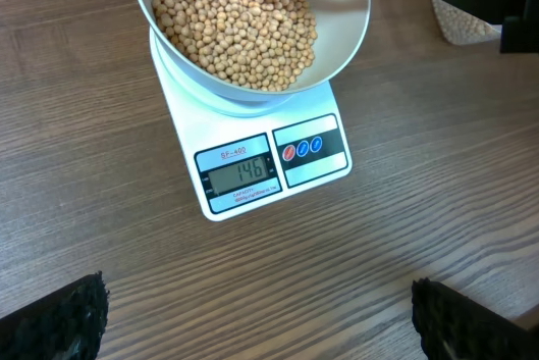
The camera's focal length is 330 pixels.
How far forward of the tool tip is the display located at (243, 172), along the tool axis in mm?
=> Still 193 mm.
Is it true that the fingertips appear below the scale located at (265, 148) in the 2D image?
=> Yes.
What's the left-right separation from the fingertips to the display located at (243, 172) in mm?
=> I'd say 22 mm left.
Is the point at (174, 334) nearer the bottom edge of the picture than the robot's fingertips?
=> Yes.
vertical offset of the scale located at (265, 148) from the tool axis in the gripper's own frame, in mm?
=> Move 35 mm down.
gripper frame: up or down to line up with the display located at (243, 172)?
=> Move down.
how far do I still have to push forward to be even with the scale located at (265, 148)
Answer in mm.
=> About 208 mm.
